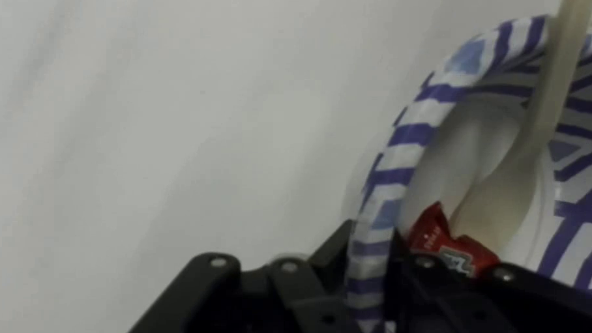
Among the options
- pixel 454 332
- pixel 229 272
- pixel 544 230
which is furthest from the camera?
pixel 544 230

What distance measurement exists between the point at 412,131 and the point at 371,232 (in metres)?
0.03

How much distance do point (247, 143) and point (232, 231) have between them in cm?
5.1

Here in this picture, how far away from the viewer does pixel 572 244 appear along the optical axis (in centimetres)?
23.0

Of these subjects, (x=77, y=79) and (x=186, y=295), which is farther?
(x=77, y=79)

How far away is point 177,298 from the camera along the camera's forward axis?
10.9 cm

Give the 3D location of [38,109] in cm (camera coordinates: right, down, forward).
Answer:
(-11.5, -2.5, 21.0)

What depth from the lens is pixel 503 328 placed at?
3.72 inches

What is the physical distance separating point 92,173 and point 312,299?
0.16 m

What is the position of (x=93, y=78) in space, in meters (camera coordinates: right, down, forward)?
(-0.093, -0.040, 0.217)

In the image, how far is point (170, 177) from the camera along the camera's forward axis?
0.24 meters

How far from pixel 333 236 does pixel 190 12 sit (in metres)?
0.14

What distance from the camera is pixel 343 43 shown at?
27.2cm

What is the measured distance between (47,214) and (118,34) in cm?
9.1

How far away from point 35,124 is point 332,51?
15.6 centimetres

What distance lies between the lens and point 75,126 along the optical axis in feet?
0.72

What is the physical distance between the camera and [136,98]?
228 mm

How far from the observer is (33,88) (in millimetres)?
207

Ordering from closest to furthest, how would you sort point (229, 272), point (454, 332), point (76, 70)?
point (454, 332) → point (229, 272) → point (76, 70)

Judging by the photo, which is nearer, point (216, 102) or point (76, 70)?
point (76, 70)

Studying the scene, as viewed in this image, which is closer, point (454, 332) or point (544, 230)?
point (454, 332)

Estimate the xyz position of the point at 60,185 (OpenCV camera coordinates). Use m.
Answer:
(-0.111, 0.009, 0.221)

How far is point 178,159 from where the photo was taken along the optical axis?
0.24 metres
